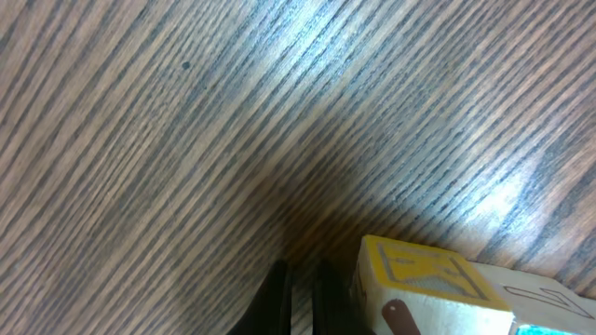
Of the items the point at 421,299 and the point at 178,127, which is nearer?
the point at 421,299

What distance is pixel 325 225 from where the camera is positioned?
94 millimetres

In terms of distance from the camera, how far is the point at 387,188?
0.09 m

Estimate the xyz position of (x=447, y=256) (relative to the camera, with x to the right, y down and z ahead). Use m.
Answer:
(0.042, 0.025, 0.085)

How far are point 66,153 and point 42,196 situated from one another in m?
0.02

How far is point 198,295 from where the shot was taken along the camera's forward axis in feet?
0.34

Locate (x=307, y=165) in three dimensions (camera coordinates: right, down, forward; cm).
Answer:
(0.3, -0.1, 9.2)

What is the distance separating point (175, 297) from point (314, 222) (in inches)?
2.21

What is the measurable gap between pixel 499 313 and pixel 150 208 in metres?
0.10

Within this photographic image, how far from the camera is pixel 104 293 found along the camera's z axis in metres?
0.11

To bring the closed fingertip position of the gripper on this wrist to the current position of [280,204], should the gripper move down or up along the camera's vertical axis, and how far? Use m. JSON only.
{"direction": "up", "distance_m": 0.022}

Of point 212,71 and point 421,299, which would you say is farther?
point 212,71

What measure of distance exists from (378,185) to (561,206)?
0.171ft

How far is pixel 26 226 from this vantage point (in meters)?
0.11

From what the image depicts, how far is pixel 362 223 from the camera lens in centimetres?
9.3

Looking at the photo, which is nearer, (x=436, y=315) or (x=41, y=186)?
(x=436, y=315)

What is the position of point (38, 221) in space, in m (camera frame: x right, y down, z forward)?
(-0.092, 0.019, 0.106)

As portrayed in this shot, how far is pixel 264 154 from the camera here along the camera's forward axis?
9.3cm

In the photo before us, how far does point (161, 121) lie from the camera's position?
0.310 ft

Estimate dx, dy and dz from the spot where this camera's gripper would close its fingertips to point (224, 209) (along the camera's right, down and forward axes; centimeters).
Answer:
(-2.3, -2.0, 0.2)

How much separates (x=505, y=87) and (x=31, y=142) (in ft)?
0.49

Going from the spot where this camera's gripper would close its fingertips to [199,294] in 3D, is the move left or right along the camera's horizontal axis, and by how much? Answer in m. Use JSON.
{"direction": "left", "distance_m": 0.033}

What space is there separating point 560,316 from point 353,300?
0.163 feet

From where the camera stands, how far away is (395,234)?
0.304 feet

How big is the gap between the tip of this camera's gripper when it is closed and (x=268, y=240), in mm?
14
